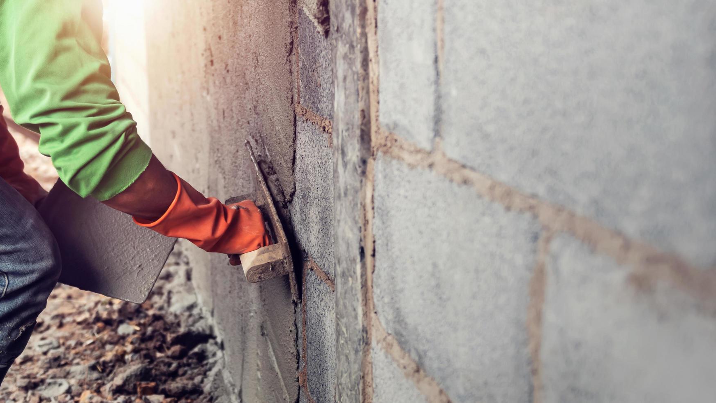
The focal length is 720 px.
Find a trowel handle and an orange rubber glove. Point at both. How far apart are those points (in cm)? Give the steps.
Trowel handle: at (264, 263), depth: about 93.8 cm
Orange rubber glove: at (210, 221), depth: about 97.8 cm
Gap in the image plane: about 9.4 cm
Depth gap = 97.8 - 93.8 = 4.0 cm
Total distance = sqrt(gap in the image plane^2 + depth gap^2) = sqrt(9.4^2 + 4.0^2) = 10.2 cm
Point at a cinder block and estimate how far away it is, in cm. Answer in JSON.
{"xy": [314, 194], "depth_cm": 85.9}
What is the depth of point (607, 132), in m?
0.45
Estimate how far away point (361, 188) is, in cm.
68.0
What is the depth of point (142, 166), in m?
0.90
